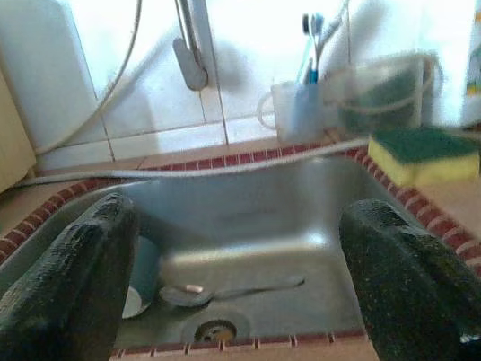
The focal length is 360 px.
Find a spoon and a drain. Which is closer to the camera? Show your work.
Spoon: pixel (188, 296), depth ≈ 49.2 cm
Drain: pixel (214, 330), depth ≈ 44.3 cm
Compare the depths: 44.3 < 49.2
Closer: drain
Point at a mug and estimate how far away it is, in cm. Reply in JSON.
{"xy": [141, 293], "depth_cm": 45.3}
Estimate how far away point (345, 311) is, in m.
0.422
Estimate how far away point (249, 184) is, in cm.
50.2
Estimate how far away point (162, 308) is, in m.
0.490
